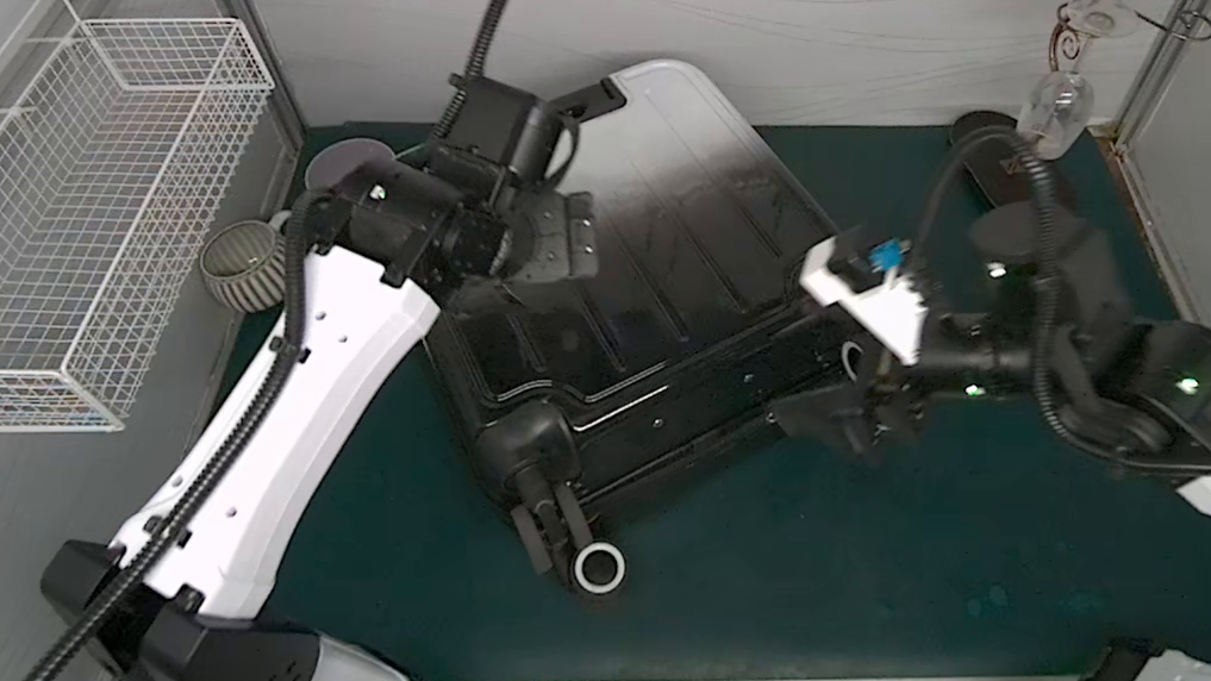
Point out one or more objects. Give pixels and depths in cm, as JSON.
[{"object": "white wire basket", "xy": [70, 214], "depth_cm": 73.2}, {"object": "black metal jewelry stand", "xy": [996, 158], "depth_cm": 118.5}]
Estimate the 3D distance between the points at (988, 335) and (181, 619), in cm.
45.9
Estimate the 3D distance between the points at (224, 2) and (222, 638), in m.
0.876
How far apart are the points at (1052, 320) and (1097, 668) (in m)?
0.387
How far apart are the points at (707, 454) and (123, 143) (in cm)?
60.0
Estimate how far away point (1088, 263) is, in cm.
48.1
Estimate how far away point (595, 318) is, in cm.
77.1
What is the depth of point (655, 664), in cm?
80.1
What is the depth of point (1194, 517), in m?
0.476
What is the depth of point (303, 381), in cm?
43.8
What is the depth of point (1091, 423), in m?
0.472
